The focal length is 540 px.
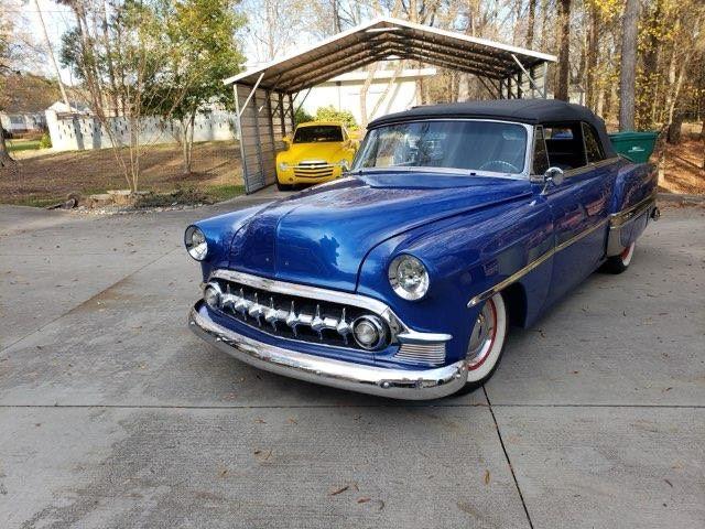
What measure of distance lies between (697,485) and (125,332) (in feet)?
12.9

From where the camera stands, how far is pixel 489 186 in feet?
11.4

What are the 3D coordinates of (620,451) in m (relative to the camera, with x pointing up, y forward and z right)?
(-0.90, 2.61, 1.29)

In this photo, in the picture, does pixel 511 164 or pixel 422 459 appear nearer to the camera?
pixel 422 459

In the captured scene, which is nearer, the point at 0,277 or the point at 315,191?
the point at 315,191

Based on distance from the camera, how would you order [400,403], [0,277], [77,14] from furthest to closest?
[77,14], [0,277], [400,403]

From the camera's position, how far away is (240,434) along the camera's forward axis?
2.87 metres

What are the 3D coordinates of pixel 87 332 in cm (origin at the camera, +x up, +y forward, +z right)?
(-55, 442, -216)

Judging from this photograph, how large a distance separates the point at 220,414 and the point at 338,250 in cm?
119

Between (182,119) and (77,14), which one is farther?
(182,119)

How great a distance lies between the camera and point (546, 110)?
4027 mm

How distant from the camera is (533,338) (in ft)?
13.0

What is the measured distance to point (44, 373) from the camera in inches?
145

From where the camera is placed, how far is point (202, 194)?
1170cm

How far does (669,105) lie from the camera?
40.1ft

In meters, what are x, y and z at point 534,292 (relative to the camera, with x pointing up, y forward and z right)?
(-0.18, 3.40, 1.14)

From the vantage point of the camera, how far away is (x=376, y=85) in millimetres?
23875

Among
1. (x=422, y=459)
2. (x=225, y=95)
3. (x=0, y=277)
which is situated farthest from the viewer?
(x=225, y=95)

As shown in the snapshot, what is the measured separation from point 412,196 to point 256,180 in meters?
10.8

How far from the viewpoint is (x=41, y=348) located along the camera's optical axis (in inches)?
162

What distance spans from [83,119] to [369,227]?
29993mm

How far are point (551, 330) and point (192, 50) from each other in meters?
13.0

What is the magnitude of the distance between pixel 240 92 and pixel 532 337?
35.3ft
